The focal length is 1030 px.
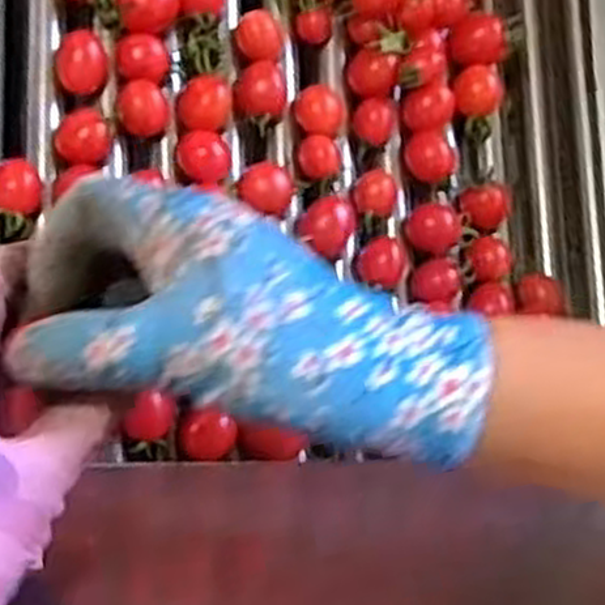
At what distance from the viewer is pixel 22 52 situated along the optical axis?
0.516 metres

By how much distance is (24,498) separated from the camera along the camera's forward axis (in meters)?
0.298

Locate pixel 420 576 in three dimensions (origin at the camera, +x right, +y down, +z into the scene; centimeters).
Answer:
(6.4, 15.0, 56.4)

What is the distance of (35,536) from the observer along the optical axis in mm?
298

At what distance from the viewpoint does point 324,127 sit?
1.781 ft

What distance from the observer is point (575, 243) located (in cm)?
61.0

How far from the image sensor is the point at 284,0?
0.564 meters

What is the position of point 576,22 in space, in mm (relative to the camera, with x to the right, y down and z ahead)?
(161, -165, 626)

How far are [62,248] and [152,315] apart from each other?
45 mm

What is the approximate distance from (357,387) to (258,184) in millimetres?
241

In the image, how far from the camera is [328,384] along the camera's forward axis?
0.302 m

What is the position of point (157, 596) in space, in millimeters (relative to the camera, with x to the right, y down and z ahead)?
(-78, 158, 543)

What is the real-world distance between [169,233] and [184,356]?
0.131 ft

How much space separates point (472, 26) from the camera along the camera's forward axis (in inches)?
23.02

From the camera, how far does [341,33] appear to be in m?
0.574
